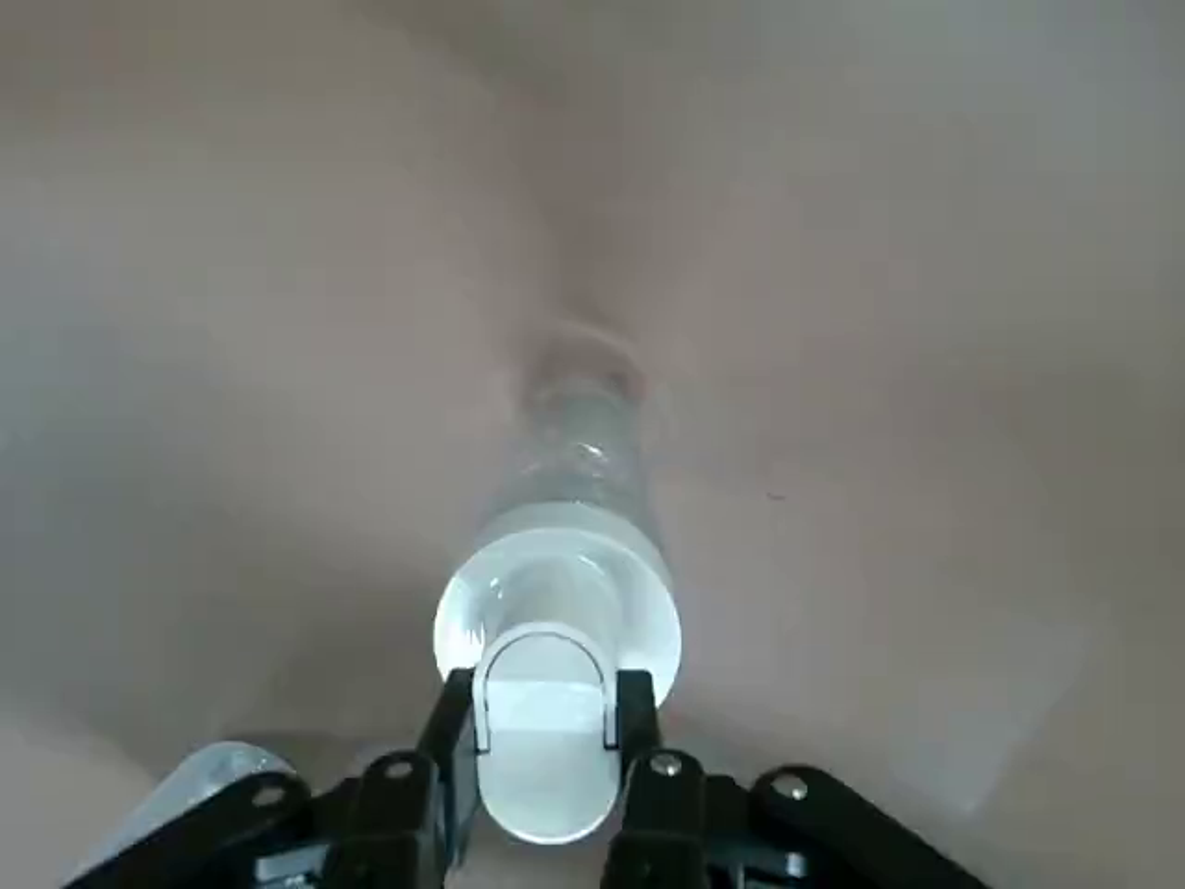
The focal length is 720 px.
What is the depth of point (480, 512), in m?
0.41
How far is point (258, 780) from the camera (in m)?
0.10
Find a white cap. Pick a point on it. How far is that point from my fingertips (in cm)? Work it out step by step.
Where the fingertips would meet: pixel (555, 698), depth ≈ 15.6 cm
White cap: pixel (558, 606), depth ≈ 14.7 cm
Forward = object depth - fingertip depth = 14.7 - 15.6 = -0.9 cm
Right of the fingertips ≈ 0.1 cm
Down from the fingertips ≈ -2.2 cm
Distance = √(forward² + right² + down²) = √((-0.9)² + 0.1² + (-2.2)²) = 2.4 cm
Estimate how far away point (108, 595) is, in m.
0.43
